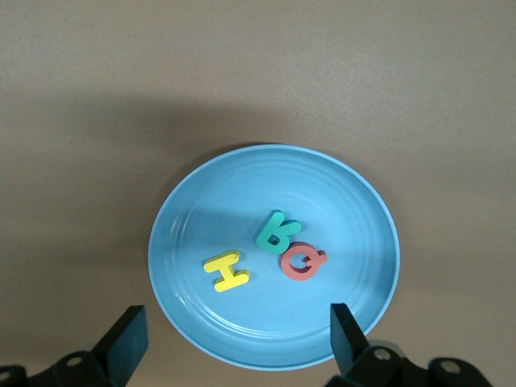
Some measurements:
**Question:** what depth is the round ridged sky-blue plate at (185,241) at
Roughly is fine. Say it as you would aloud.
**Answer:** two hundred fifty-nine millimetres

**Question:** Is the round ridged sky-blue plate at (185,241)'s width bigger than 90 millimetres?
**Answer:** yep

